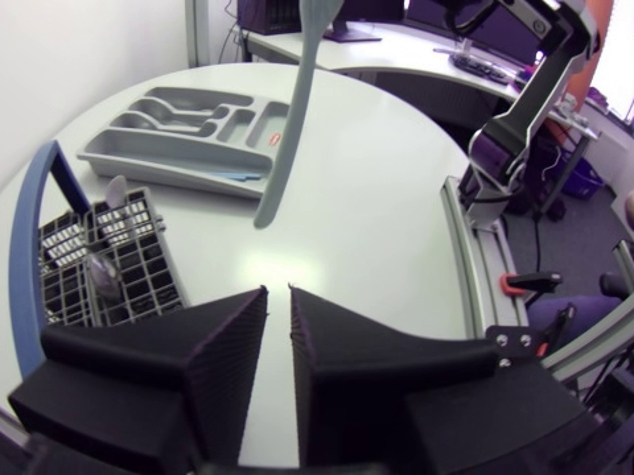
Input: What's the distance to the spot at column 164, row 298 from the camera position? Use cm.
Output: Maybe 19.3 centimetres.
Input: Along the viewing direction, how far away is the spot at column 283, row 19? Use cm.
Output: Close to 107.0 centimetres.
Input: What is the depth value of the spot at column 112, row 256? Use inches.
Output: Around 8.2 inches.
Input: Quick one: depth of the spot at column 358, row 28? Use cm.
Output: Roughly 139.4 centimetres from the viewpoint.
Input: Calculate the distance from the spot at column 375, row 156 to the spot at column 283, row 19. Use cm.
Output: Around 100.3 centimetres, point to point.
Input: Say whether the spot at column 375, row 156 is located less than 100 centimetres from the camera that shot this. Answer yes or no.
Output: yes
